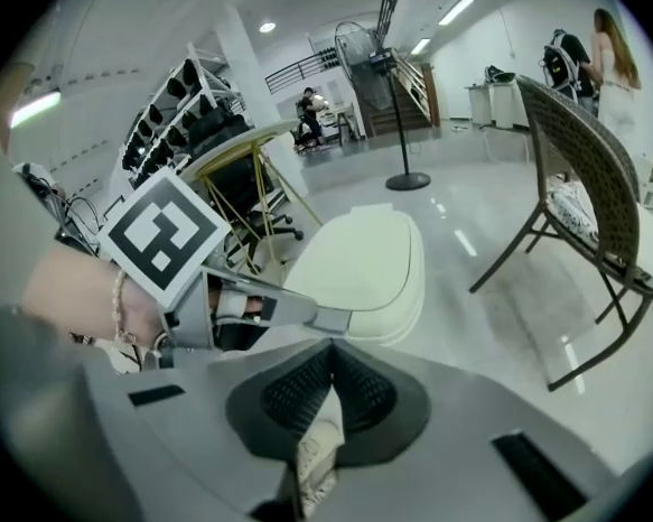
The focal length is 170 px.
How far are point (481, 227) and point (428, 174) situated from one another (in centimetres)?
104.8

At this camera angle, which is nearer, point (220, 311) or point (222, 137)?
point (220, 311)

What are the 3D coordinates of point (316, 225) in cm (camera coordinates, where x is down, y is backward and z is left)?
(-28.6, -135.0, 8.3)

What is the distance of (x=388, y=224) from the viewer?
310mm

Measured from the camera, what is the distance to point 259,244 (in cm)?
144.9

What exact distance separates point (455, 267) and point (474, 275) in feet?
0.302

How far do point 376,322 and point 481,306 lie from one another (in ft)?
1.996

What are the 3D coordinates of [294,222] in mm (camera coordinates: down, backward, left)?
(-361, -1553, 307)

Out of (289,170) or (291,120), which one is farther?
(289,170)

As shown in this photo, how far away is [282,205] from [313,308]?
209.9cm

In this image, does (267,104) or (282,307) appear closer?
(282,307)

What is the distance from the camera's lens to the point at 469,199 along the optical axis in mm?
952

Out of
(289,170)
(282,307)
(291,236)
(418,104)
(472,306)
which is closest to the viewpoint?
(282,307)

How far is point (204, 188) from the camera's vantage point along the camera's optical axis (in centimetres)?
107.4

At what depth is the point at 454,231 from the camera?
80.5 cm

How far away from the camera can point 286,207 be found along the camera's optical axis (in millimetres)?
1942

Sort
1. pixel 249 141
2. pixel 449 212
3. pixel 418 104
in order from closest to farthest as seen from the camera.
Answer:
1. pixel 249 141
2. pixel 449 212
3. pixel 418 104

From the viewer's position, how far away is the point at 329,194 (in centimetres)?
182.6

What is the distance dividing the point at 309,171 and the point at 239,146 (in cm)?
177.0

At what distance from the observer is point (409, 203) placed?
3.830ft

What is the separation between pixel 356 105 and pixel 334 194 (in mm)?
2720

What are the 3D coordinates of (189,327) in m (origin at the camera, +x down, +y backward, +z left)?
(0.044, -0.091, 0.089)

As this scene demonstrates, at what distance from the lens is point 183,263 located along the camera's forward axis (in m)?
0.081
